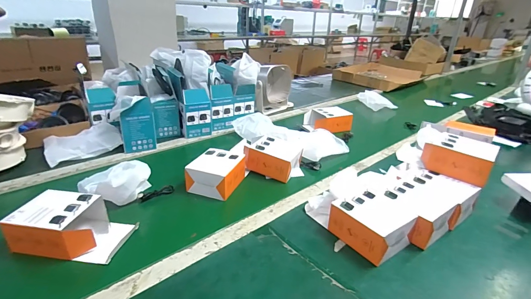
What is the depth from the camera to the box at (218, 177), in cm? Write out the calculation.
Edge pixels: (184, 174), (245, 174)
Actual size across the view ~ 14.2 cm
Apparent size = 245 - 184 = 61 px
Focal length ~ 300 px
Distance = focal length * actual size / apparent size = 300 * 14.2 / 61 = 69.8 cm
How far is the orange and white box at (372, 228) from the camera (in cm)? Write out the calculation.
Edge pixels: (337, 200), (403, 248)
Actual size across the view ~ 14.8 cm
Apparent size = sqrt((403 - 337)**2 + (248 - 200)**2) = 82 px
Distance = focal length * actual size / apparent size = 300 * 14.8 / 82 = 54.1 cm
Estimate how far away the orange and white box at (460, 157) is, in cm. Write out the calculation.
Edge pixels: (424, 144), (493, 167)
Actual size across the view ~ 16.1 cm
Apparent size = sqrt((493 - 424)**2 + (167 - 144)**2) = 73 px
Distance = focal length * actual size / apparent size = 300 * 16.1 / 73 = 66.2 cm
